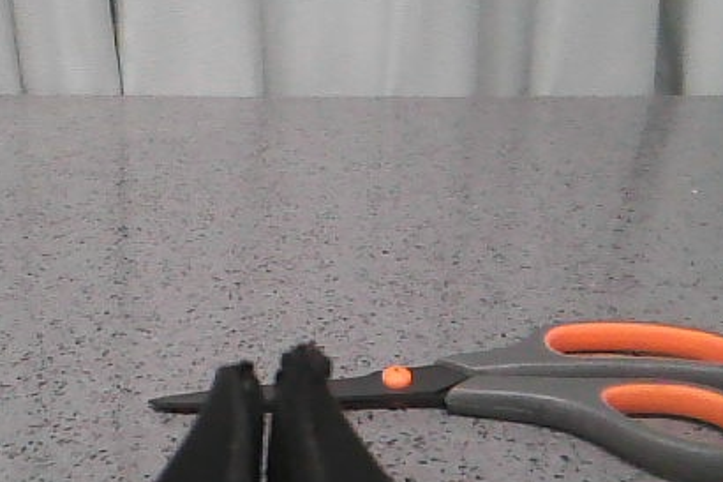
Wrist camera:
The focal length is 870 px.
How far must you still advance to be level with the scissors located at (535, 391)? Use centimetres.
roughly 13.9 cm
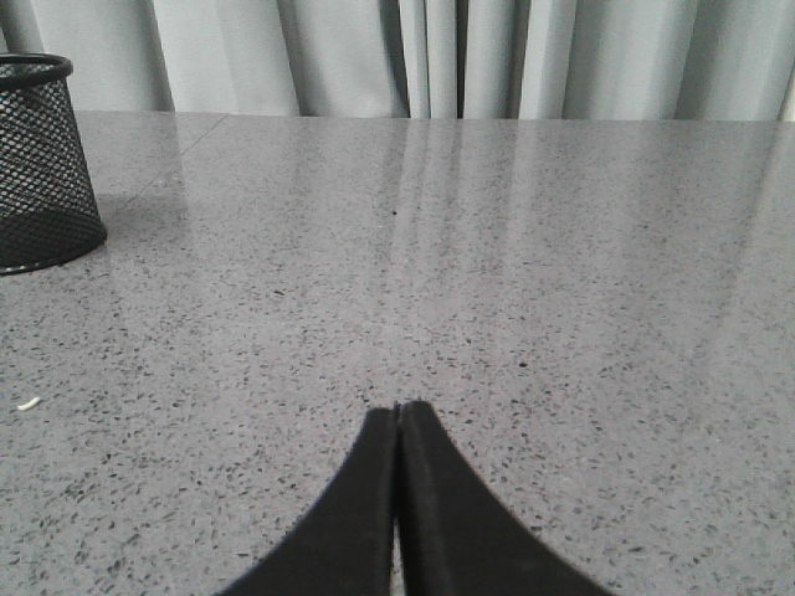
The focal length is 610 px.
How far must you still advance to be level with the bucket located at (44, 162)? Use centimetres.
roughly 21.2 cm
